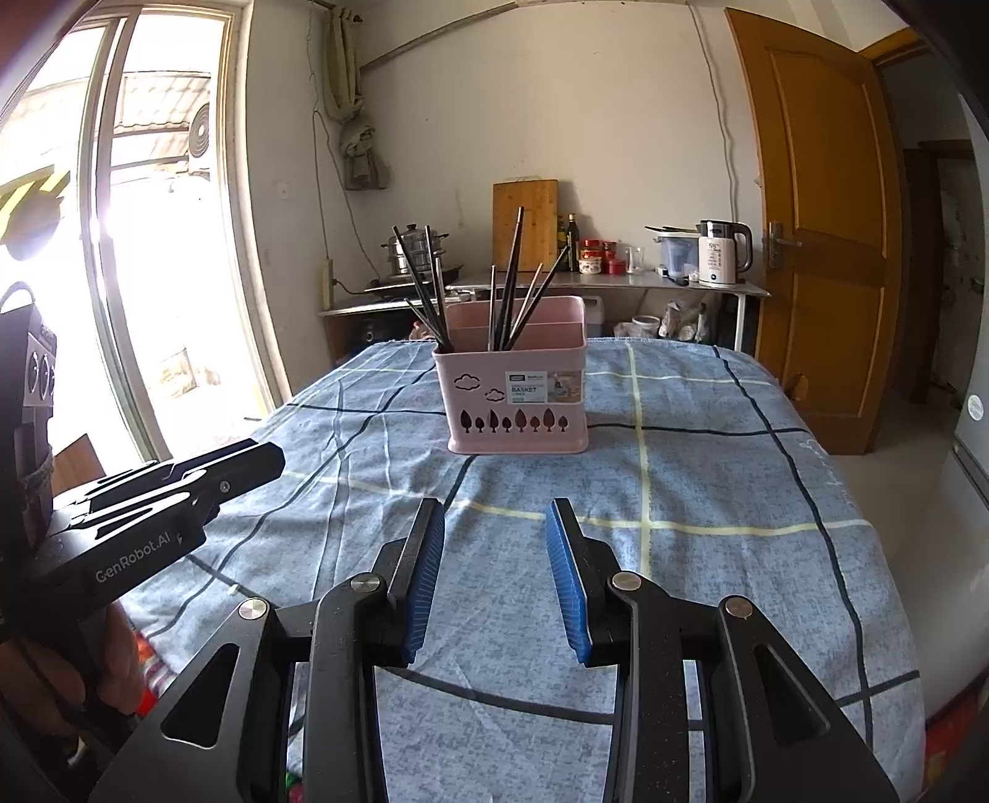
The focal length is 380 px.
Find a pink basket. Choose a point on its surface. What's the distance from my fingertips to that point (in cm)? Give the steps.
Where the fingertips would meet: at (495, 520), depth ≈ 12.9 cm
Pink basket: at (520, 399), depth ≈ 36.4 cm
Ahead = object depth − fingertip depth = 36.4 − 12.9 = 23.5 cm
Right of the fingertips ≈ 2.6 cm
Down from the fingertips ≈ -5.1 cm
Distance = √(ahead² + right² + down²) = √(23.5² + 2.6² + (-5.1)²) = 24.2 cm
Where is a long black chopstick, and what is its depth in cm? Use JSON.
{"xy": [526, 313], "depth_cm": 33.9}
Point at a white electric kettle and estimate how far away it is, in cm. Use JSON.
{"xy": [722, 269], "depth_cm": 105.2}
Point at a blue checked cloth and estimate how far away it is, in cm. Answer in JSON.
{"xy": [702, 500], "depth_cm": 27.9}
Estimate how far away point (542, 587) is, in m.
0.236
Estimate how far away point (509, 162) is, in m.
1.492
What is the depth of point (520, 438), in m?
0.385
